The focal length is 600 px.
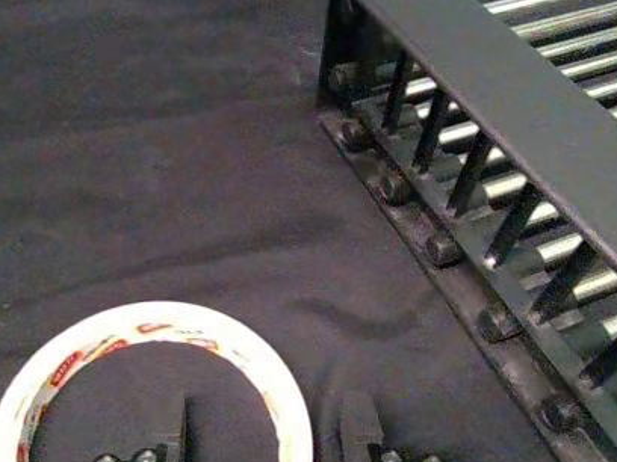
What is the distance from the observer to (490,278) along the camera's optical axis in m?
0.201

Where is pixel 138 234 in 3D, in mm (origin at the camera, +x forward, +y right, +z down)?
(226, -66, 1)

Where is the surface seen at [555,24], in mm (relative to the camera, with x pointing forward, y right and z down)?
(288, 113, -95)

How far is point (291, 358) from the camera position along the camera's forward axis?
198mm

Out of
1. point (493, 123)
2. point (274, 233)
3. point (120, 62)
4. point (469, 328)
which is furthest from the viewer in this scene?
point (120, 62)

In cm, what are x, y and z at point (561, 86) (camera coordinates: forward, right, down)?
(15.1, 6.1, -3.5)

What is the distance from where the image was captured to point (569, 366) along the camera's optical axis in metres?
0.181

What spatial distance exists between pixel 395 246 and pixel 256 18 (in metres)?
0.167

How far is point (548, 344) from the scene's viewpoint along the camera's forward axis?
0.610ft

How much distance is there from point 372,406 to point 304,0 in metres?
0.244

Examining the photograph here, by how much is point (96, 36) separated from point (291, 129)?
0.125 m

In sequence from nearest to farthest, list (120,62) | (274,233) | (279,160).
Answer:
(274,233) < (279,160) < (120,62)

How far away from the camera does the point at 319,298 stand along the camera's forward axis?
214 mm

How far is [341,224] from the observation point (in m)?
0.237

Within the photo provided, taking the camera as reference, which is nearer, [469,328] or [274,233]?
[469,328]

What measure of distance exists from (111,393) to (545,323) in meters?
0.137

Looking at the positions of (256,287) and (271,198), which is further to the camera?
(271,198)

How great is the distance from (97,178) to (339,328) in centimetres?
11.9

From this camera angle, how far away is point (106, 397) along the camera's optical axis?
0.601ft

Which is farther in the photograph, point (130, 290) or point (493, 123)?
point (130, 290)

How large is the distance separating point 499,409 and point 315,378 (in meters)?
0.058

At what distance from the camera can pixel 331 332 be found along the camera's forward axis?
206 millimetres

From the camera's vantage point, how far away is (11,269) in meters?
0.211
